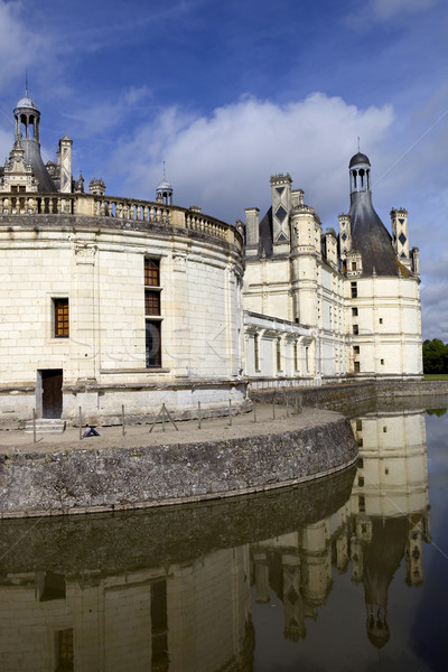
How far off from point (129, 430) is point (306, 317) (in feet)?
97.4

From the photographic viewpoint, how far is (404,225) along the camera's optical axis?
60531 millimetres

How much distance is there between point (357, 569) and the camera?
955 cm

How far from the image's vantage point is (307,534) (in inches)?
439

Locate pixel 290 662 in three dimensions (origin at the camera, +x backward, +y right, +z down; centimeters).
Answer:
(-659, 77, 378)

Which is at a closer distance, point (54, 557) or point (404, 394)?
point (54, 557)

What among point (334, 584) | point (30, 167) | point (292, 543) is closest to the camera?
point (334, 584)

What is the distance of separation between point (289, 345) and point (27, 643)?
104 feet

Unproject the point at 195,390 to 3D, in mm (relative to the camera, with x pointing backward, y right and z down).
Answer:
(-18266, -917, 1745)

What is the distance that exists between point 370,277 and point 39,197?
148ft

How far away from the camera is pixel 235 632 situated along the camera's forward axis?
7.61 meters

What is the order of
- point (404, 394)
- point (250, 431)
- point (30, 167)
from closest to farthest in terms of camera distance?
point (250, 431), point (30, 167), point (404, 394)

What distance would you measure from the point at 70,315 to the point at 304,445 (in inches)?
293

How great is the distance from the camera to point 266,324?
107 ft

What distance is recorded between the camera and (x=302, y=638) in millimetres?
7188

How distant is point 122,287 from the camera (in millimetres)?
16922

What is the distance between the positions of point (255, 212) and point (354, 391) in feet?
53.3

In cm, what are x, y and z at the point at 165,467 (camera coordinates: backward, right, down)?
(-1219, -126, 282)

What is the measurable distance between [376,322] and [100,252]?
44494 millimetres

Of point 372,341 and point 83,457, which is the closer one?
point 83,457

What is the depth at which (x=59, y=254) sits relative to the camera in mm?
16359

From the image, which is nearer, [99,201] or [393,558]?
[393,558]

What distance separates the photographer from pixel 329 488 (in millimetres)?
14328
